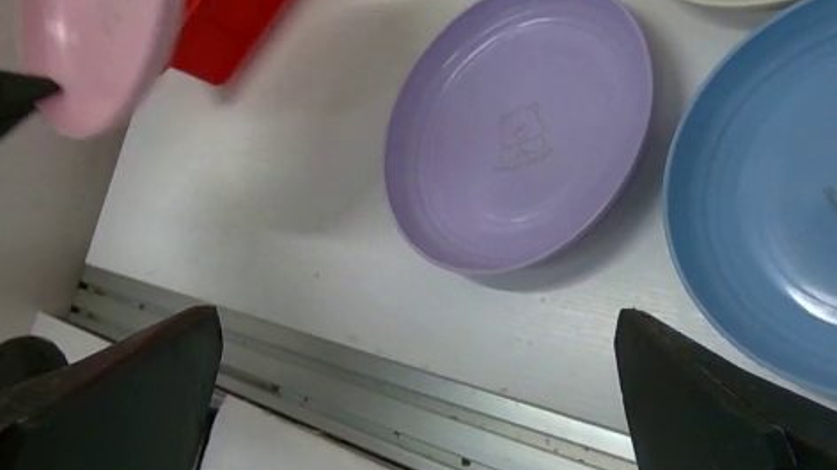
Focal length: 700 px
Q: how far are the fingertips from the blue plate at (829, 167)? [mm] Write numbers in words.
Two hundred seventy millimetres
Does the end effector need a leftward or rightward shift to align with the purple plate at (522, 114)?
Right
Forward distance along the gripper's pointing direction, fingertips to the purple plate at (522, 114)? [mm] Write numbers in words.
Two hundred seventy-five millimetres
